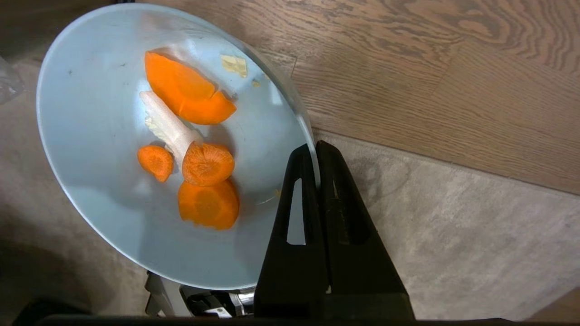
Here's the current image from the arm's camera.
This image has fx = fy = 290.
Question: How far is the surface at [384, 216] beyond the scraps at [199, 150] as seen from the camera? Roughly is fine.
Answer: 715 mm behind.

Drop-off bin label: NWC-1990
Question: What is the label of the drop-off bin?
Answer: NWC-1990

Question: What's the camera's distance to the dish at [104, 180]? Roughly is fine.
Answer: Its depth is about 139 mm.

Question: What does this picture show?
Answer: A black gripper is at the rim of a pale blue dish that holds a few orange and whitish food scraps, with wood-grain and grey surfaces around it.

Question: Tell which is farther away: the surface at [391, 194] or the surface at [463, 294].
Answer: The surface at [463, 294] is the farther one.

Question: What's the depth to the surface at [166, 62]? Roughly is fine.
Answer: It's about 126 mm away.

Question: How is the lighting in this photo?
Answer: Fairly dim, with shadowy corners

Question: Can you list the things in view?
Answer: A pale blue dish, orange pieces that look like carrot, a whitish scrap, a black gripper, a wood-grain surface and a grey surface.

